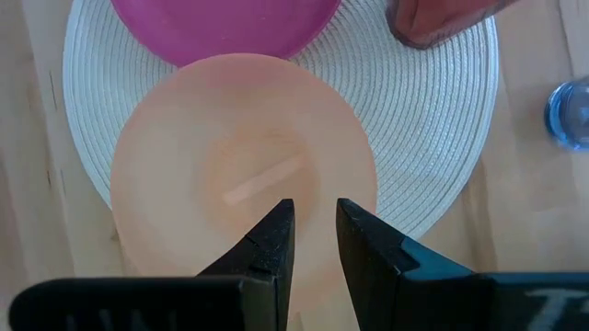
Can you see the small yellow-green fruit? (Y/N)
N
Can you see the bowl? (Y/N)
Y
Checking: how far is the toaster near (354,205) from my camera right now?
I can't tell, because I don't see any toaster.
